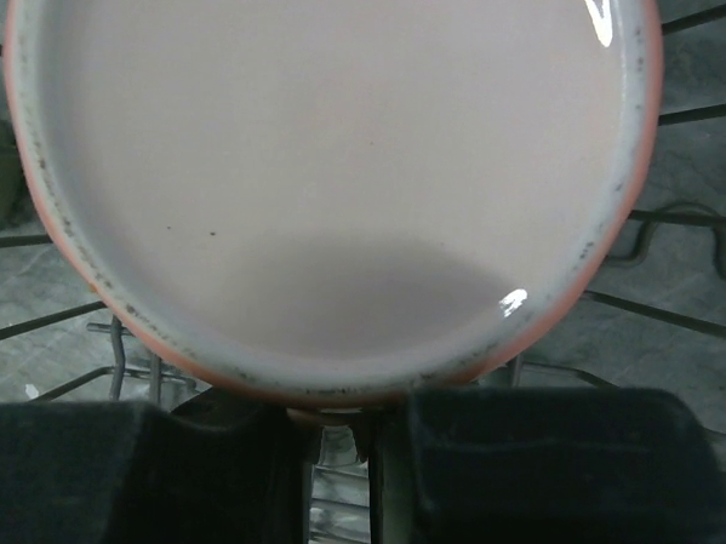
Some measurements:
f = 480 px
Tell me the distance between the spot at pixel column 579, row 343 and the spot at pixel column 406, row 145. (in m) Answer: Approximately 0.131m.
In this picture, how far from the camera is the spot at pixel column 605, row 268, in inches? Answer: Approximately 6.6in.
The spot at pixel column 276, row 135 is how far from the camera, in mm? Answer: Approximately 72mm.
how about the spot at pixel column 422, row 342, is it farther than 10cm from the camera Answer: No.
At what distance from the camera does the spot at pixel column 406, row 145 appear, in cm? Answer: Approximately 7.1cm.
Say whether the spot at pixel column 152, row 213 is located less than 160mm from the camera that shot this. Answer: Yes.
